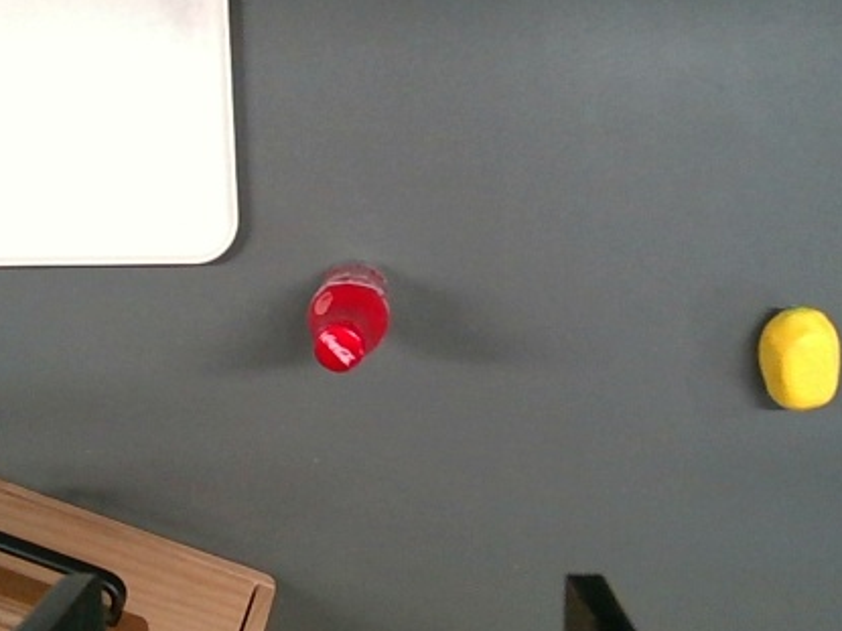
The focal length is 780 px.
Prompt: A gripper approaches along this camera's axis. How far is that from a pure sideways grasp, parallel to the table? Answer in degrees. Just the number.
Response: 79

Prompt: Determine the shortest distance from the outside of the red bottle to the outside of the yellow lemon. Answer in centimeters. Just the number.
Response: 29.5

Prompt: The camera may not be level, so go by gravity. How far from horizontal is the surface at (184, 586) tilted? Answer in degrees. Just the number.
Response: 89

